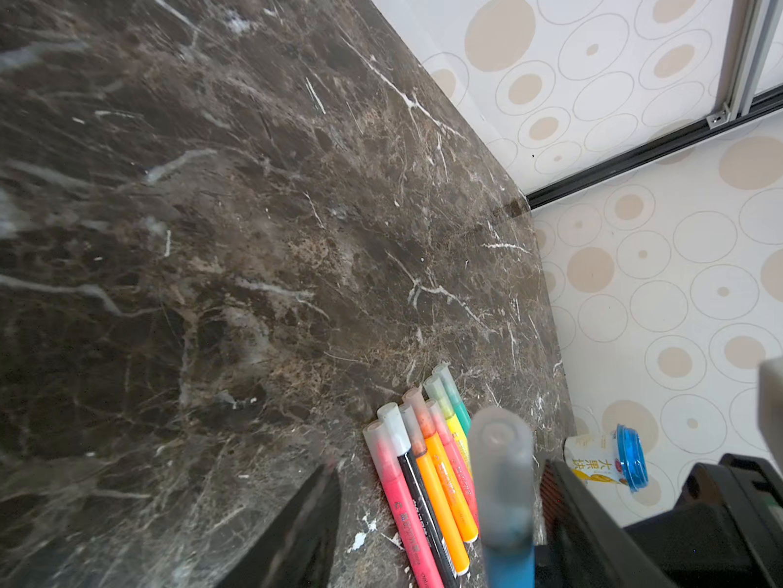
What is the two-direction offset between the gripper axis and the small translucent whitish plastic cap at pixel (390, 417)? 3.4 cm left, then 8.7 cm down
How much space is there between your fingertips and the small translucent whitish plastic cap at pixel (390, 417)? 14.0 cm
